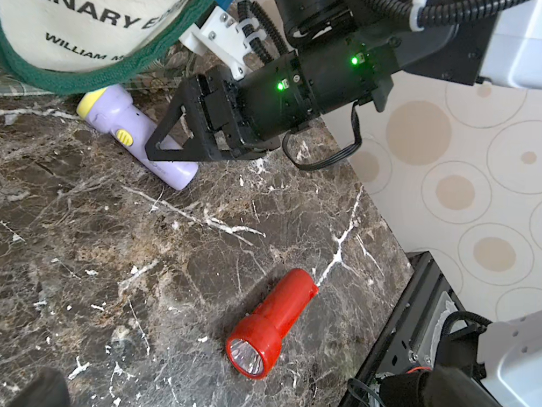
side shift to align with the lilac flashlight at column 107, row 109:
left: 13 centimeters
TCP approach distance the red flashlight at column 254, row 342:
16 centimeters
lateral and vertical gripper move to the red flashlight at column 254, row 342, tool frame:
right: 1 centimeter, down: 17 centimeters
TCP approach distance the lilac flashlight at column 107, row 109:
27 centimeters
